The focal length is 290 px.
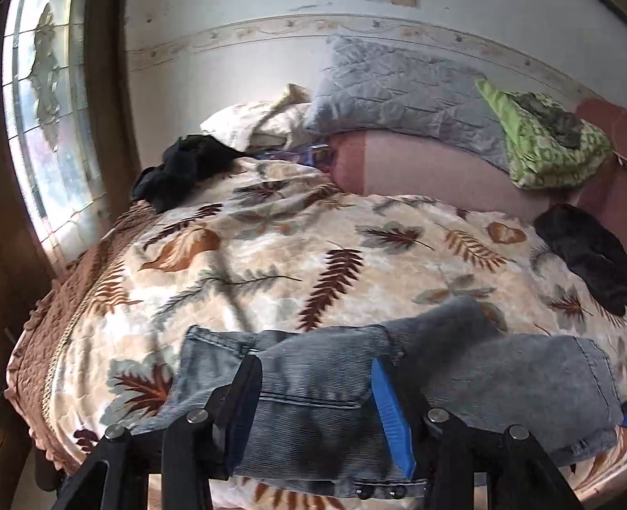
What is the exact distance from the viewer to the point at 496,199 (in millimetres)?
719

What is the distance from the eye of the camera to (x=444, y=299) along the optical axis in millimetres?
407

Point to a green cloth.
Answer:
(549, 146)

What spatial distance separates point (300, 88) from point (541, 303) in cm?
89.6

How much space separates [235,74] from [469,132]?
2.780ft

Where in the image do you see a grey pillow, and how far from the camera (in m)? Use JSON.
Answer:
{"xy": [400, 94], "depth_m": 0.670}

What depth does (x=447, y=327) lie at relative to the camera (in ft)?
0.855

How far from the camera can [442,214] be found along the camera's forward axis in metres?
0.664

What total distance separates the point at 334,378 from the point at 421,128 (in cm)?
72.7

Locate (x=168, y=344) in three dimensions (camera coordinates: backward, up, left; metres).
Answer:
(-0.311, -0.107, 0.183)

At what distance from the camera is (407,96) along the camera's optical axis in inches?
26.27

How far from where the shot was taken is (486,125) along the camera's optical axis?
0.637 m

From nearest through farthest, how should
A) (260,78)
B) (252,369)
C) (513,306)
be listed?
(252,369) < (513,306) < (260,78)

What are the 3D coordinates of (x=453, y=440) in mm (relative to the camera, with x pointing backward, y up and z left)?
(-57, -48, -38)

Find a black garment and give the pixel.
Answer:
(595, 257)

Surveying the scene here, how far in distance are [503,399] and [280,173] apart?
711mm

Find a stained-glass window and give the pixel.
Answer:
(51,132)

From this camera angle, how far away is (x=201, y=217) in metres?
0.611

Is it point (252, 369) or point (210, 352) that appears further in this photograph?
point (210, 352)

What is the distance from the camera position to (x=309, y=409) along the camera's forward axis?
179 mm

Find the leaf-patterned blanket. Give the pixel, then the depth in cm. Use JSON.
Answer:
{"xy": [316, 248], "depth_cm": 50.7}

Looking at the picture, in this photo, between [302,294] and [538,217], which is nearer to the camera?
[302,294]
